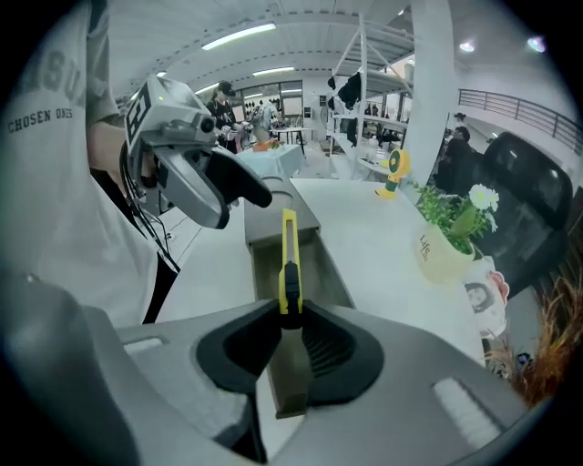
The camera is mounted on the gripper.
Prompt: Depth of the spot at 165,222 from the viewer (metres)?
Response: Roughly 1.611 m from the viewpoint.

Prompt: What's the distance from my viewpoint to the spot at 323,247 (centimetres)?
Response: 19.7 cm from the camera.

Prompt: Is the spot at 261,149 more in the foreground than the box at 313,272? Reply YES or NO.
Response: NO

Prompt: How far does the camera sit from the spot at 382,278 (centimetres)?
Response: The depth is 20.7 cm.

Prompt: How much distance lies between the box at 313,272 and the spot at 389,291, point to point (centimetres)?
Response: Around 13.1 cm.

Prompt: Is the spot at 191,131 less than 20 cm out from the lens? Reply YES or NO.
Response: YES

